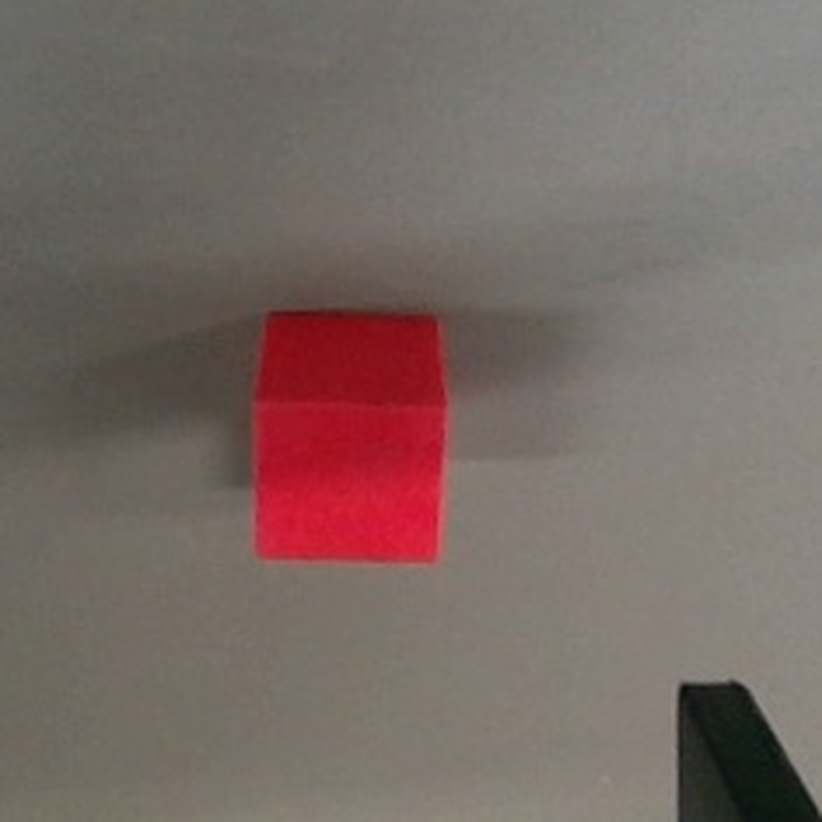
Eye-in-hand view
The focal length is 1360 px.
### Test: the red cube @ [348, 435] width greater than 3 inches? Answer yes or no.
no

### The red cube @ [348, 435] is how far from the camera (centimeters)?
24.4

